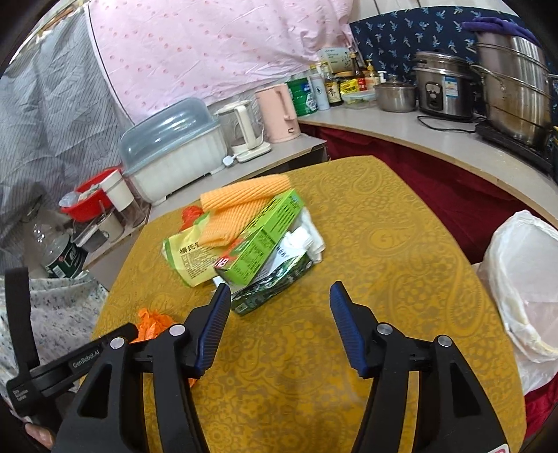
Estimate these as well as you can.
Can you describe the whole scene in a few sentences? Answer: A table with a mustard-yellow patterned cover holds a pile of packages, with an orange cloth-like item on top. Behind it are counters with kettles, bottles, metal pots and a lidded plastic container, and a pink cloth hangs at the back. Black gripper parts reach in from the bottom of the view.
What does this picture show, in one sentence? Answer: It shows a cluttered kitchen-like area where black grippers are positioned over a yellow patterned table with a heap of packaged items on it.
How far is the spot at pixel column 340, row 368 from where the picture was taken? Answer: 17.7 cm.
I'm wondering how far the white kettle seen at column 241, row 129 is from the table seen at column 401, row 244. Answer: 69.4 cm.
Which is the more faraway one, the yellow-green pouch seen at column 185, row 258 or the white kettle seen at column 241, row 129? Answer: The white kettle.
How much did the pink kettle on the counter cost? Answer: The photo doesn't show what it cost.
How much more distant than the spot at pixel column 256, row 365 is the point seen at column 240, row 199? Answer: 9.2 cm.
